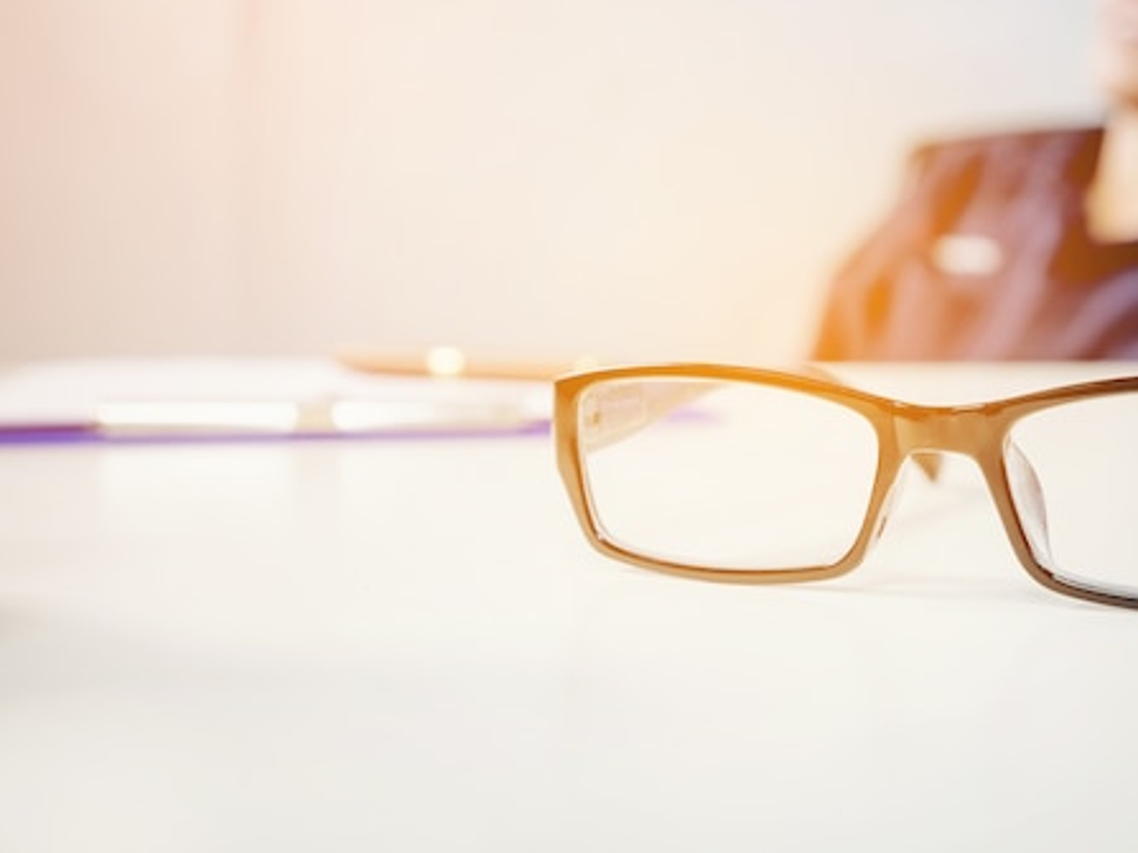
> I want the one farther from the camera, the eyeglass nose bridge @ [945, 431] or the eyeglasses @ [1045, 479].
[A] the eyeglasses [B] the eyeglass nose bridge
[A]
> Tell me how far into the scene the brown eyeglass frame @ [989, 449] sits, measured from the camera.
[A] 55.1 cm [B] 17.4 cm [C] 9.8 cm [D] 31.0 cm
[D]
